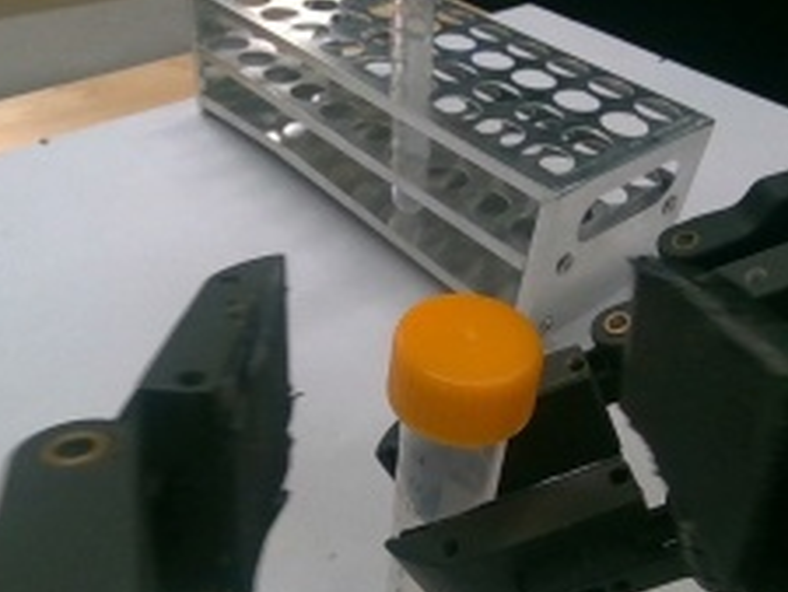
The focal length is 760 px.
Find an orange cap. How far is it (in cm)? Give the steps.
Pixel: (467, 345)
Edge pixels: (390, 371), (541, 371)
Apparent span = 541 - 390 = 151 px
Real span ≈ 2.0 cm
Depth = focal length * real span / apparent span = 760 * 2.0 / 151 = 10.1 cm
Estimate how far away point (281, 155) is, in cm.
37.8
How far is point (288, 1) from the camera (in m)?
0.37
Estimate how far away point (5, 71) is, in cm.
204.0
